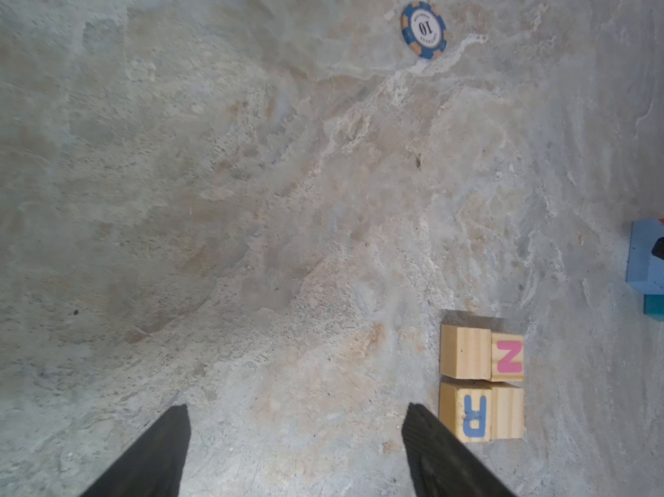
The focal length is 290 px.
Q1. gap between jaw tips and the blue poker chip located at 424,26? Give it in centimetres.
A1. I estimate 26.0 centimetres.

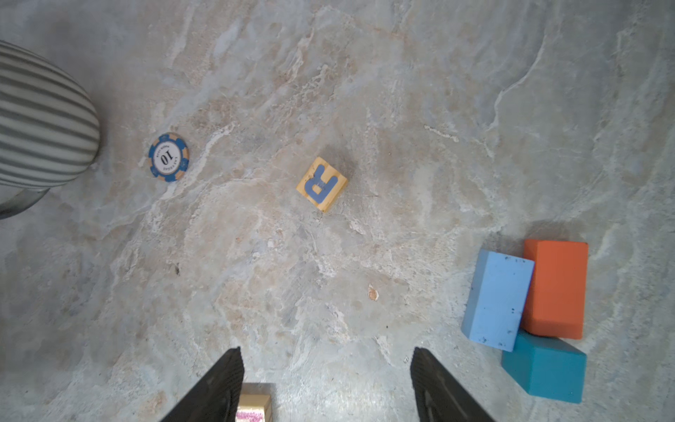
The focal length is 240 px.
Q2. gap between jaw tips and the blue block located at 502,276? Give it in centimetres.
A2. I estimate 14.5 centimetres.

